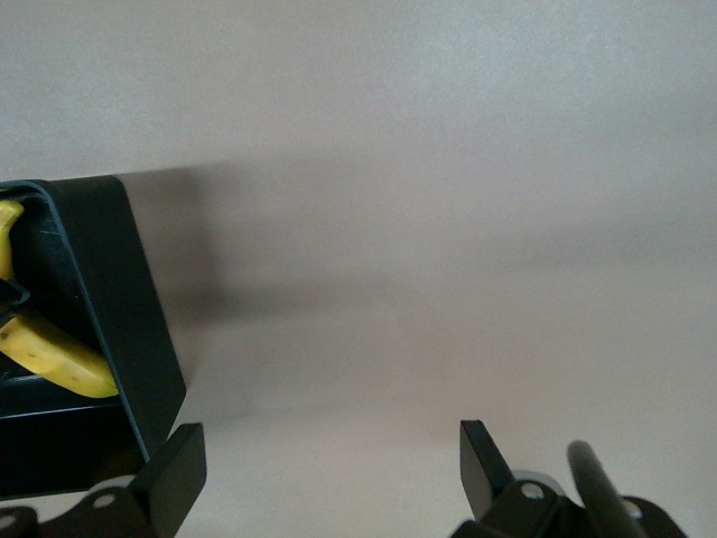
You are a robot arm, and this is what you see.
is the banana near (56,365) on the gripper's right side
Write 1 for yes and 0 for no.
0
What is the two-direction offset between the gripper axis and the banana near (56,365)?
249 mm to the left and 45 mm down
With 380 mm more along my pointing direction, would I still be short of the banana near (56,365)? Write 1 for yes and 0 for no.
0
